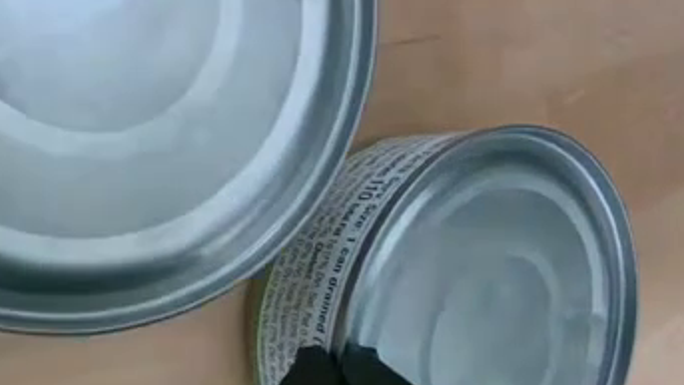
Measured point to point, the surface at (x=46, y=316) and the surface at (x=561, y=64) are 15.8cm apart.
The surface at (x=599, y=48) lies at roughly 20.1cm from the camera.
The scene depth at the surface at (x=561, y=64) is 19.1cm.
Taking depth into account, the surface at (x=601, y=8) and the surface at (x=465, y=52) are 5.7cm apart.
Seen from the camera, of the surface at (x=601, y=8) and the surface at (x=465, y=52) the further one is the surface at (x=601, y=8).
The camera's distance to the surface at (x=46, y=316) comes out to 7.5cm.
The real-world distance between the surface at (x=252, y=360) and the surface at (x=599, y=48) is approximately 13.7cm.
